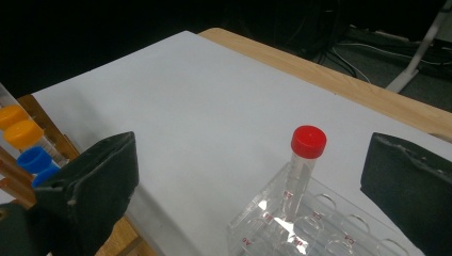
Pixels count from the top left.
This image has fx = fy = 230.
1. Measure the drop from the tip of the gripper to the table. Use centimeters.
About 15 centimeters
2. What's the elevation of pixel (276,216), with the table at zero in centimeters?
About 7 centimeters
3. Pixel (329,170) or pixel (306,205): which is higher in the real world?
Pixel (306,205)
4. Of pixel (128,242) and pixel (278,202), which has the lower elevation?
Pixel (128,242)
